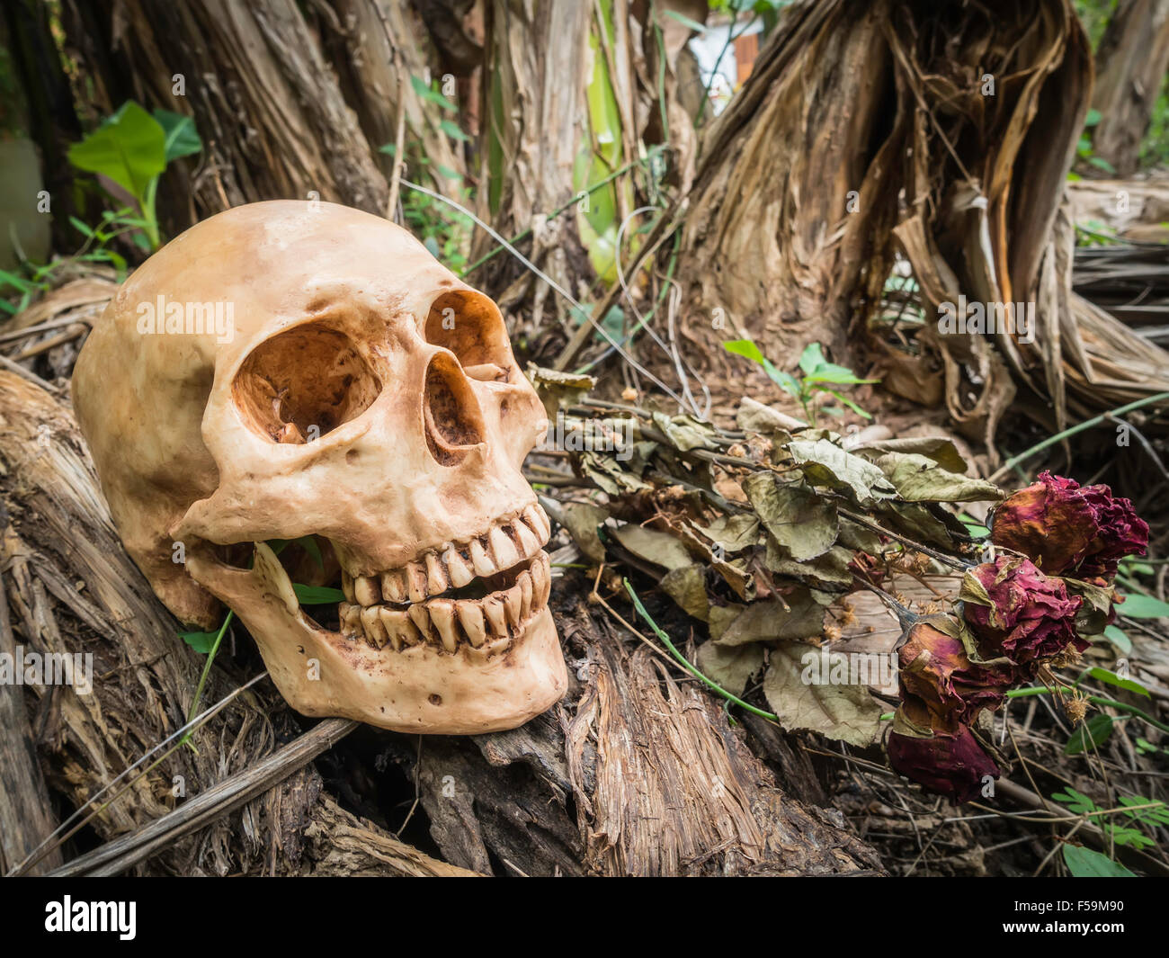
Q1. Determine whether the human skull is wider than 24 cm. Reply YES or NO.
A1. NO

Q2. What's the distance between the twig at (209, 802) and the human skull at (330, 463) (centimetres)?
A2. 12.6

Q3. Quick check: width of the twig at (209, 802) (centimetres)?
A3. 1.0

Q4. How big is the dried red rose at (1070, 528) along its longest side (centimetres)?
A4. 4.9

